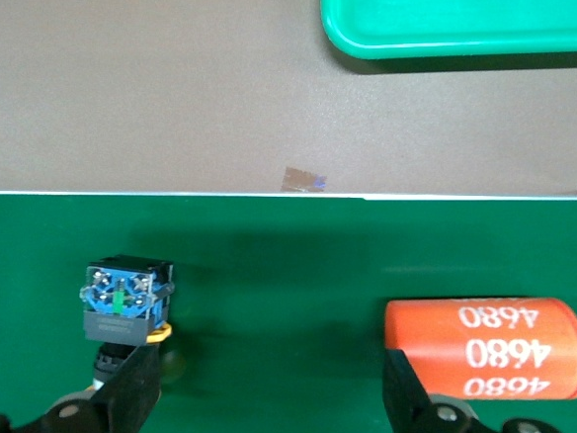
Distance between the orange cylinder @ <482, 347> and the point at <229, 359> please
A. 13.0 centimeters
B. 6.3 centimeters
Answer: A. 13.0 centimeters
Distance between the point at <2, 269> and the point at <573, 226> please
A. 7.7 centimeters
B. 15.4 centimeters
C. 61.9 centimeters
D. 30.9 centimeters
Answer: D. 30.9 centimeters
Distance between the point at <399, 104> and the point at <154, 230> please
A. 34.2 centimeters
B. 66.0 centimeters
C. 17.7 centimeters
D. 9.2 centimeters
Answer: C. 17.7 centimeters
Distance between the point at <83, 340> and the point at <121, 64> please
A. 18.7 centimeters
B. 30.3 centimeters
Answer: A. 18.7 centimeters
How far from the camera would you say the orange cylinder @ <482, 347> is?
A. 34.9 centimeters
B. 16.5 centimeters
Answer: B. 16.5 centimeters
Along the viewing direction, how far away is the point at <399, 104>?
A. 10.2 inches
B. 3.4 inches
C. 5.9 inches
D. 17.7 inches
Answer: A. 10.2 inches
